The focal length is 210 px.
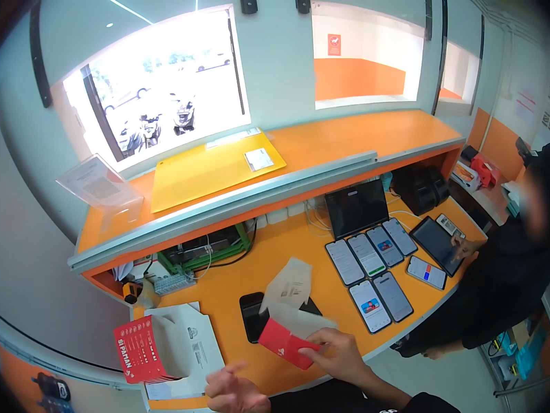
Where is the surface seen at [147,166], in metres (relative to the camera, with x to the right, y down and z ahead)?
(-0.395, -0.125, 0.560)

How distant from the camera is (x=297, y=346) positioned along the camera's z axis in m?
0.300

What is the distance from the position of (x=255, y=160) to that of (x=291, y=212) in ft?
1.081

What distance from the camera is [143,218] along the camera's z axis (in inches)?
17.84

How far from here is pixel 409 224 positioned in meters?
0.706

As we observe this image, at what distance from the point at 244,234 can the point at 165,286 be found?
0.329 m

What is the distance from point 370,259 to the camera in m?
0.632

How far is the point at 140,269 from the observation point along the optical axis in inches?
21.67

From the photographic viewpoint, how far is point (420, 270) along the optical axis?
1.863ft

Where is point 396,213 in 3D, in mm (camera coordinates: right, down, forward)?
(484, 25, 738)

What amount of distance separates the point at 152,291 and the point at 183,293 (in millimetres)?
113

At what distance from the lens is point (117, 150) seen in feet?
5.678

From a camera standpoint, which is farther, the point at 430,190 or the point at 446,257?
the point at 430,190

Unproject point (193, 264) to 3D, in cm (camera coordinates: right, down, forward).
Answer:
(-26.8, 18.9, 63.9)

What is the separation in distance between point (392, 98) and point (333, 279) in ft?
2.697

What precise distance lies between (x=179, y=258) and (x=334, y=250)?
517 millimetres

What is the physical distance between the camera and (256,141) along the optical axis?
1.925 ft

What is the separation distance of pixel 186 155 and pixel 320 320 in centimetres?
59.0

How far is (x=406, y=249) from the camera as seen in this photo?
63.6 cm
